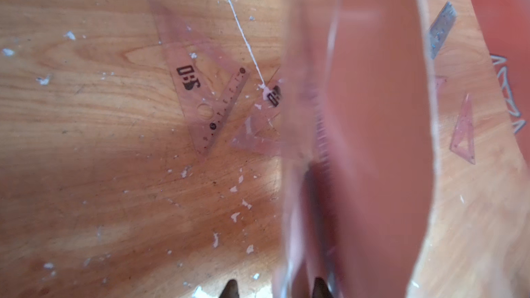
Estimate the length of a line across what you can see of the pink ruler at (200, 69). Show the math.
Real span ~ 4.5 cm
Opposite edges: (172, 79), (232, 59)
Apparent span = sqrt((232 - 172)**2 + (79 - 59)**2) = 63 px
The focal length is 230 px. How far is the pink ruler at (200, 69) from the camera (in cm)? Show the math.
Distance = focal length * real span / apparent span = 230 * 4.5 / 63 = 16.4 cm
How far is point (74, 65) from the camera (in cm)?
12.3
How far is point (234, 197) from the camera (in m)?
0.154
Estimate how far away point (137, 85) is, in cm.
13.7
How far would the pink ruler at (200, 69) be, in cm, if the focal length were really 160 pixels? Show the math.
Distance = focal length * real span / apparent span = 160 * 4.5 / 63 = 11.4 cm
